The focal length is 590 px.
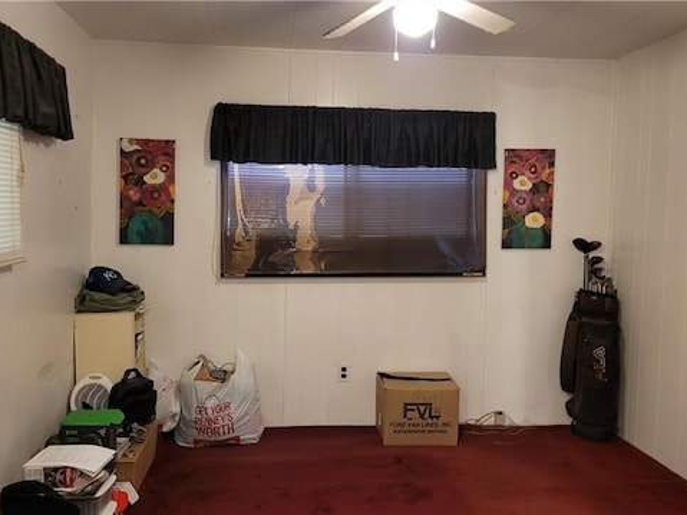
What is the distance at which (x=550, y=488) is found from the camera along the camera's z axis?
3.13 m

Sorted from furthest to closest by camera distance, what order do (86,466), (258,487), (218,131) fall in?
(218,131) → (258,487) → (86,466)

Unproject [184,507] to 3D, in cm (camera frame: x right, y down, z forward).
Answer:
(-77, 121, 287)

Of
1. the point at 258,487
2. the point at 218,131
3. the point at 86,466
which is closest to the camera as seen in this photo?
the point at 86,466

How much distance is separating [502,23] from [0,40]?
2005 millimetres

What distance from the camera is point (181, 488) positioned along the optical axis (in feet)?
10.0

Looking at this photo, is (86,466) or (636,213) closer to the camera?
(86,466)

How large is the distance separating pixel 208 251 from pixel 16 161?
4.66ft

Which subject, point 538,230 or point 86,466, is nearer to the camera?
point 86,466

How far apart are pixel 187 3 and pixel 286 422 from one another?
259 cm

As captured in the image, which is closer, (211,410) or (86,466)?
(86,466)

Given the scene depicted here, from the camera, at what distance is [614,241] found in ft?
13.1

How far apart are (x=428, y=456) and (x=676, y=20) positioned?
2.77 metres

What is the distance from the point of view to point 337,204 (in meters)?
3.85

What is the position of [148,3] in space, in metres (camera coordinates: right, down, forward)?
(-1.00, -1.30, 3.03)

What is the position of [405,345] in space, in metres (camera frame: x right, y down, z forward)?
(0.41, 0.59, 3.98)

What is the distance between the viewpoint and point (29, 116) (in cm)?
250

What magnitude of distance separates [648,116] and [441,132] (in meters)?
1.25

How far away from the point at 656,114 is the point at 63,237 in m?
3.49

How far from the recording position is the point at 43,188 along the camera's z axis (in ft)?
9.59

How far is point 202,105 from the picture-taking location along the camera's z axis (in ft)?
12.3

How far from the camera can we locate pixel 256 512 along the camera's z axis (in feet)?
9.25

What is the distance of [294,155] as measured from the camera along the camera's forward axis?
3.74m
